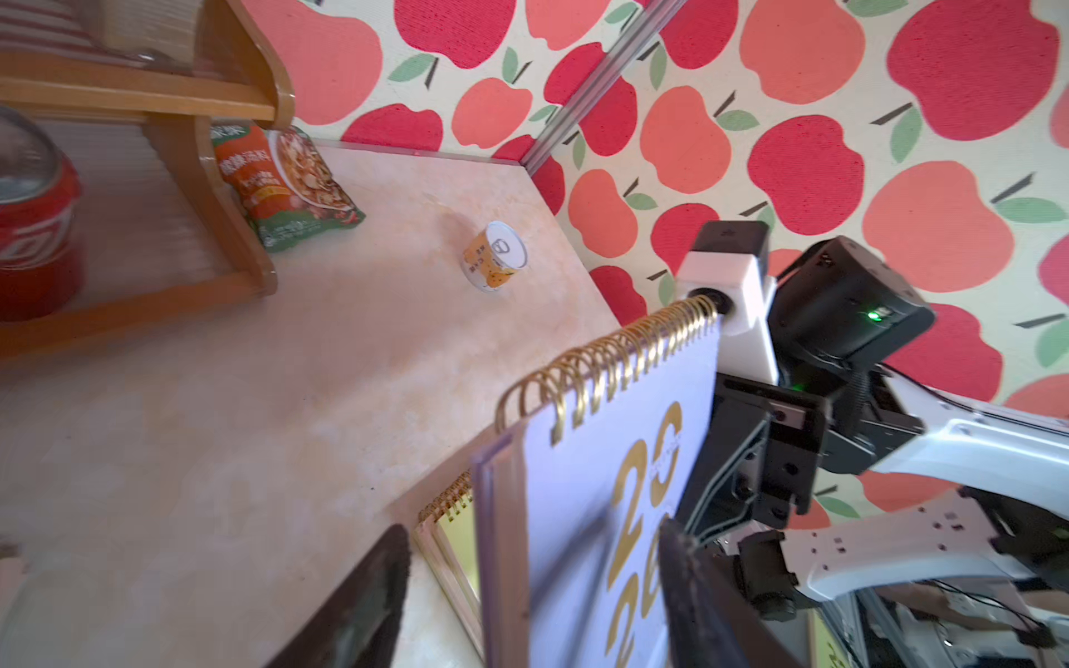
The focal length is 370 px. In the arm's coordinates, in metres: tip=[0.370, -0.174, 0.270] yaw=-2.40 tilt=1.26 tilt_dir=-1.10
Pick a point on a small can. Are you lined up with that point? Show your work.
Small can: at (496, 258)
Going straight down, the gripper lands at: (528, 538)
Gap right in the picture ≈ 0.109 m (as if seen from straight overhead; perspective puts the point's pixel left of the landing spot)
Gap up in the picture ≈ 0.360 m
Picture right, in the arm's axes = (cos(yaw), sin(yaw)) = (cos(-2.40), sin(-2.40)) = (-0.737, -0.675)
Picture up, in the arm's axes = (-sin(yaw), cos(yaw)) = (0.675, -0.737)
Move = gap right × picture right + gap up × picture up = 0.109 × (-0.737, -0.675) + 0.360 × (0.675, -0.737) = (0.163, -0.339) m
New position = tip + move = (0.370, -0.174) + (0.163, -0.339) = (0.533, -0.513) m
Length of the move = √(0.163² + (-0.339)²) = 0.376 m
Lined up (within 0.02 m)? 0.376 ≥ 0.02, so no
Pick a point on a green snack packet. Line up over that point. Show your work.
Green snack packet: at (289, 185)
Going straight down, the gripper lands at: (528, 538)
Gap right in the picture ≈ -0.121 m
Gap up in the picture ≈ 0.313 m
Picture right, in the arm's axes = (cos(yaw), sin(yaw)) = (cos(-2.40), sin(-2.40)) = (-0.737, -0.675)
Picture up, in the arm's axes = (-sin(yaw), cos(yaw)) = (0.675, -0.737)
Move = gap right × picture right + gap up × picture up = -0.121 × (-0.737, -0.675) + 0.313 × (0.675, -0.737) = (0.300, -0.149) m
New position = tip + move = (0.370, -0.174) + (0.300, -0.149) = (0.670, -0.323) m
Length of the move = √(0.300² + (-0.149)²) = 0.335 m
Lined up before moving (within 0.02 m)? 0.335 ≥ 0.02, so no
